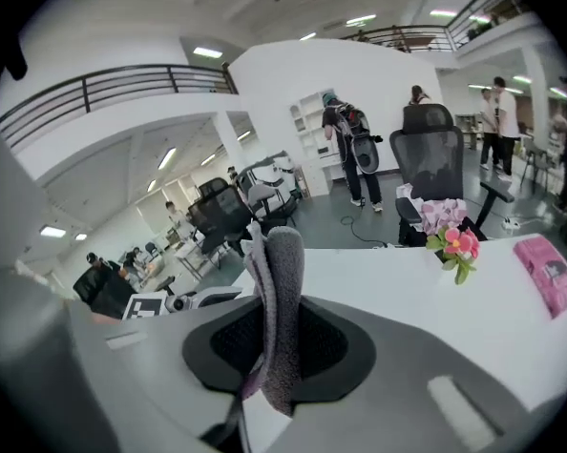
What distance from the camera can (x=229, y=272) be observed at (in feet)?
6.23

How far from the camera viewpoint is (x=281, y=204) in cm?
203.4

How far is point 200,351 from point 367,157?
177.2cm

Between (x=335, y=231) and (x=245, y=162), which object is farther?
(x=245, y=162)

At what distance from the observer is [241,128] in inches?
175.31

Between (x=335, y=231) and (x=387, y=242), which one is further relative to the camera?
(x=335, y=231)

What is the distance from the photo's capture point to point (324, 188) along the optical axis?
8.949 ft

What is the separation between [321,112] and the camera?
229.6 centimetres

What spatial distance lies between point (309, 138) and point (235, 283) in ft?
10.03

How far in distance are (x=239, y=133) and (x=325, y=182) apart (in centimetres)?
415.8

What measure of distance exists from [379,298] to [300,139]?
3188mm

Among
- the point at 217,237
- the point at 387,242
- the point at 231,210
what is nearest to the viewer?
the point at 387,242

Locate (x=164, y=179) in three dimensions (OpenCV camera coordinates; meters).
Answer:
(-4.330, -1.708, 4.261)

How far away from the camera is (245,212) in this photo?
1.63 meters

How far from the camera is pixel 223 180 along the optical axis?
153.4cm

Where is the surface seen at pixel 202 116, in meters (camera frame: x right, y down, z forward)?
(-1.534, -2.090, 2.143)

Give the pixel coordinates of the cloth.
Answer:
(278, 314)

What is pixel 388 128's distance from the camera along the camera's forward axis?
200.3 centimetres
